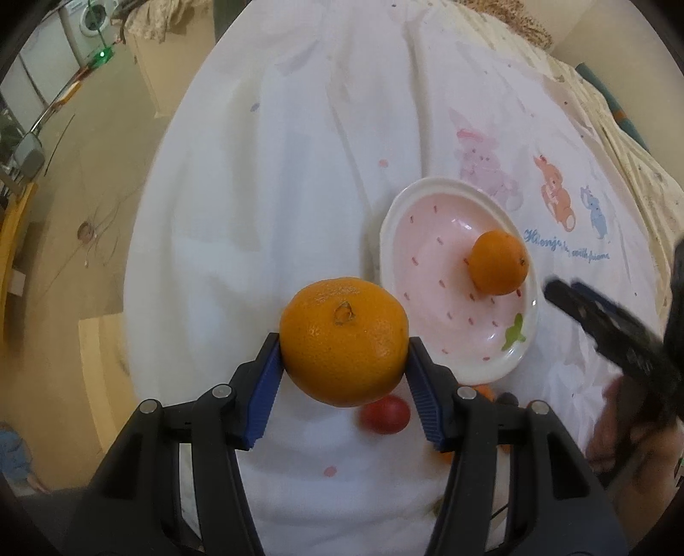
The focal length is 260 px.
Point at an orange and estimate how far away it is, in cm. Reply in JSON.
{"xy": [343, 329], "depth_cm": 9.9}
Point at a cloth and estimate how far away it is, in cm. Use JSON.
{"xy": [316, 109], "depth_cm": 23.5}
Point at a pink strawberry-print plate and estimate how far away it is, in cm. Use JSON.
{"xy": [478, 335], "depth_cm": 22.8}
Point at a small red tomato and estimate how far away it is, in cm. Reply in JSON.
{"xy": [388, 415], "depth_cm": 16.3}
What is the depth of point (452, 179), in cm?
24.2
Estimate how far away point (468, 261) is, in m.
0.247
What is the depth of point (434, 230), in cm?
24.6
